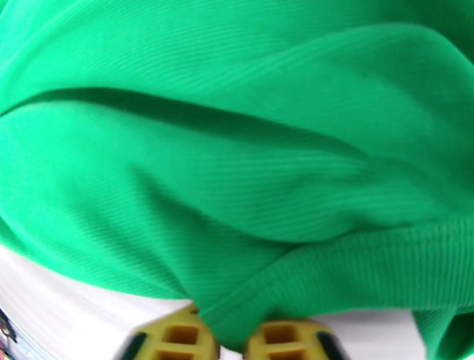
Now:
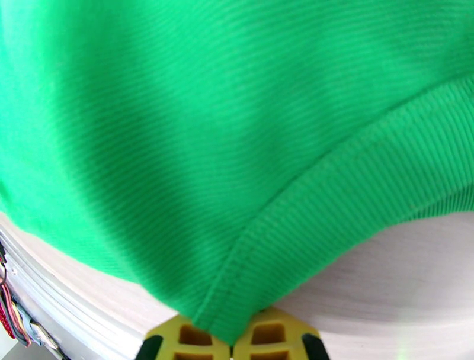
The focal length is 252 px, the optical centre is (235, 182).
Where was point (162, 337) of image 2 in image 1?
on the gripper
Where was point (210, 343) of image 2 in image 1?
on the gripper
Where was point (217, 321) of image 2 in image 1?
on the gripper
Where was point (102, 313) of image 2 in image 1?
out of view
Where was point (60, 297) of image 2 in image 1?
out of view
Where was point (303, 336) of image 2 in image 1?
on the gripper
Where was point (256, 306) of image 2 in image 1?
on the gripper
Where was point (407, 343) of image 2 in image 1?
out of view
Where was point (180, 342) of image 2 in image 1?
on the gripper
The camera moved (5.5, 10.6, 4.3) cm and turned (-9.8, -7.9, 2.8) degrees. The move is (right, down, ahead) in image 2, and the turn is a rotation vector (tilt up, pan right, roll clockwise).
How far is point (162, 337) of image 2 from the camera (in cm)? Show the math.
Match in image 1: it moves with the camera, so can't triangulate
Depth ≈ 5.9 cm
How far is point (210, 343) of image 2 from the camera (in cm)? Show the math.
Match in image 1: it moves with the camera, so can't triangulate
Depth ≈ 7.0 cm
